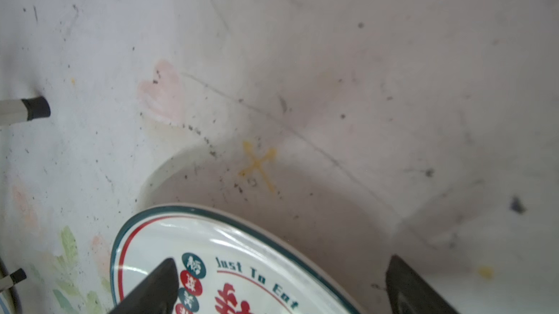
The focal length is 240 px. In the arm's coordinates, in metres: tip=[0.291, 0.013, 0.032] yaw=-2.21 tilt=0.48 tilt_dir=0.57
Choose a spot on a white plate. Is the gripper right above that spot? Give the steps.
White plate: at (244, 274)
Spot straight below the gripper: (309, 222)
Gap right in the picture ≈ -0.026 m
Gap up in the picture ≈ -0.023 m
Picture right, in the arm's axes = (cos(yaw), sin(yaw)) = (cos(-2.21), sin(-2.21)) = (-0.597, -0.803)
Picture up, in the arm's axes = (-sin(yaw), cos(yaw)) = (0.803, -0.597)
Move = gap right × picture right + gap up × picture up = -0.026 × (-0.597, -0.803) + (-0.023) × (0.803, -0.597) = (-0.003, 0.035) m
New position = tip + move = (0.291, 0.013) + (-0.003, 0.035) = (0.288, 0.048) m
Distance to move = √((-0.003)² + 0.035²) = 0.035 m
Lined up (within 0.02 m)? 0.035 ≥ 0.02, so no
